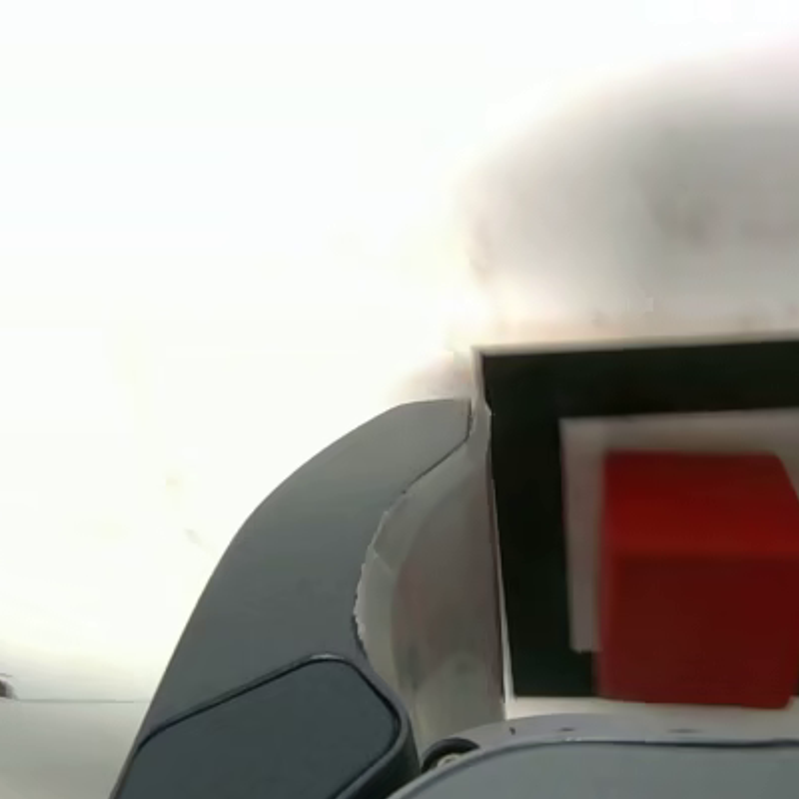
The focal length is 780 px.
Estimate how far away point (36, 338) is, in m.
0.181
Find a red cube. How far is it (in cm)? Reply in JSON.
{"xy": [714, 560], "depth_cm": 14.9}
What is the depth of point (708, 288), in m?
0.161
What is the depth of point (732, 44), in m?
0.138
